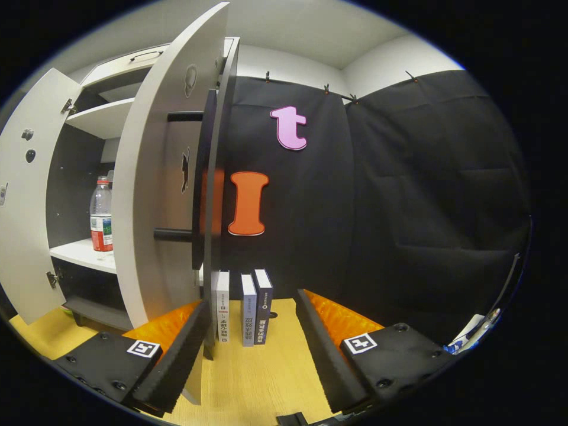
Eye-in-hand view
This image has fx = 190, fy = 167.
From the surface at (296, 255), how far is the surface at (336, 137) in cm? Leave out the unit.
75.6
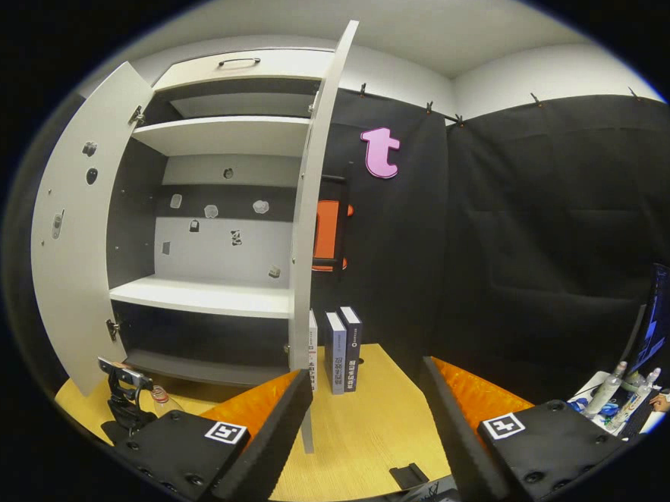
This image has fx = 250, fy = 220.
From the surface at (465, 136), how far is the surface at (381, 274) in cm? Leave out the unit.
93.2
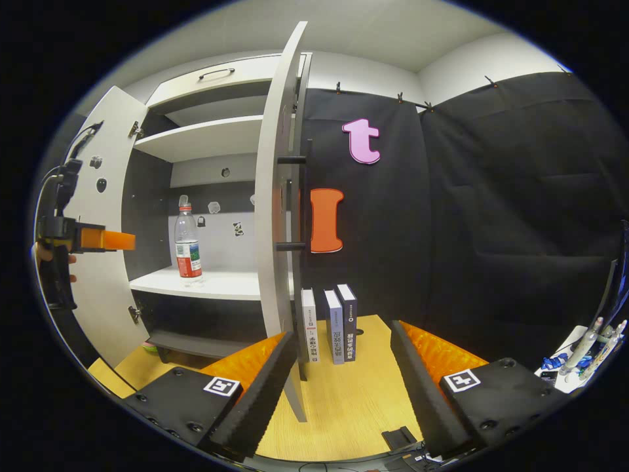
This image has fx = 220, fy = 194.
From the surface at (323, 276), how far is the surface at (323, 249) in cm? Leave out the unit.
14.9
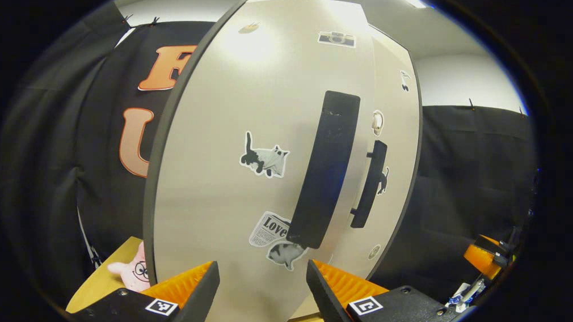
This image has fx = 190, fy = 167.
From the surface at (145, 113), how far is the surface at (167, 122) in cm? Leave out the unit.
57.0
